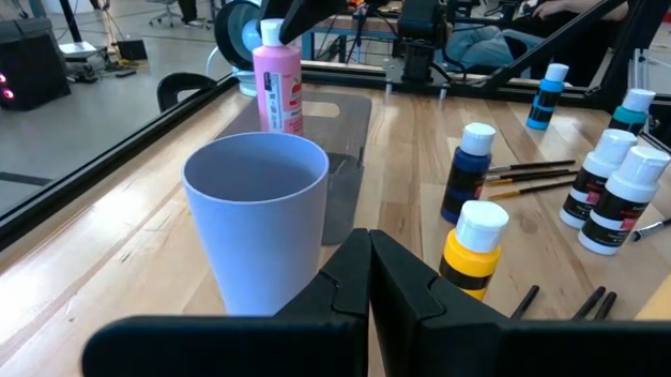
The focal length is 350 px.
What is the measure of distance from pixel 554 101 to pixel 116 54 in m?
4.519

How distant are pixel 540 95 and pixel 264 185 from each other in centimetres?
52.1

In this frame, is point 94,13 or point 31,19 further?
point 94,13

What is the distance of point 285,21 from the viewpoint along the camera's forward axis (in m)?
0.340

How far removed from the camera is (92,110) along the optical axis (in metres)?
2.978

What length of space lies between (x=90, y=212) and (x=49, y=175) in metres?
2.290

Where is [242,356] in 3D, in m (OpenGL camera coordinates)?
(-0.009, -0.017, -0.035)

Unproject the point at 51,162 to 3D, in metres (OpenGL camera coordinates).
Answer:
(-1.824, 0.168, -2.217)

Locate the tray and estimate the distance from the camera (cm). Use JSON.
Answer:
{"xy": [348, 133], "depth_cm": 45.5}

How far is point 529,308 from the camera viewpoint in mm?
267

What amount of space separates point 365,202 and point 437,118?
0.964 feet

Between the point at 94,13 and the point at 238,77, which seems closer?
the point at 238,77

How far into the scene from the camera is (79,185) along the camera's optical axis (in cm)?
37.7

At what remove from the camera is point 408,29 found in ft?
2.126

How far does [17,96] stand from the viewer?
2879 mm

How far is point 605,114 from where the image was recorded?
0.646 metres

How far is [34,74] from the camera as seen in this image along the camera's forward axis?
118.28 inches

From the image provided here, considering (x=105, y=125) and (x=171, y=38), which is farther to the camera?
(x=171, y=38)
